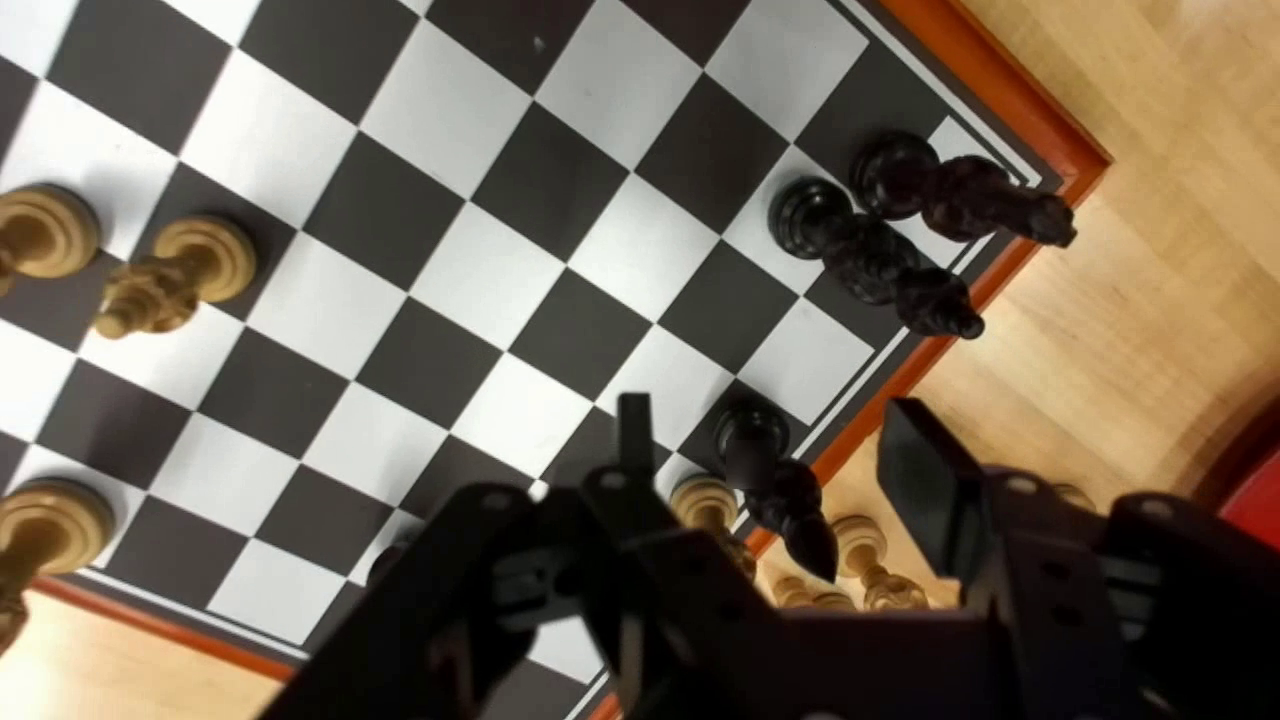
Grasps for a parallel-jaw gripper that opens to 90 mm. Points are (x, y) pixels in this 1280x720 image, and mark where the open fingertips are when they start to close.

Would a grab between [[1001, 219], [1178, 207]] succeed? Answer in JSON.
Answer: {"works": false, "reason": "finger_hits_object"}

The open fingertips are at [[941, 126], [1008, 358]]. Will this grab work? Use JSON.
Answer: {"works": true}

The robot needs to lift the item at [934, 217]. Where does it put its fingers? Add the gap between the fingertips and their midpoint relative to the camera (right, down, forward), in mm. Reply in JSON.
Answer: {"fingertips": [[894, 334], [1026, 143]], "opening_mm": 62, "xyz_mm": [91, -34, 210]}

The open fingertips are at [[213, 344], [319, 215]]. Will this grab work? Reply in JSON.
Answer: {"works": false, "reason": "slips"}

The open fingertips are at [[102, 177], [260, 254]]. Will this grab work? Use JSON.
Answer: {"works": false, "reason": "misses"}

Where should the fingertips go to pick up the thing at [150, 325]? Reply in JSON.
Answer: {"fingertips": [[86, 253], [245, 307]]}

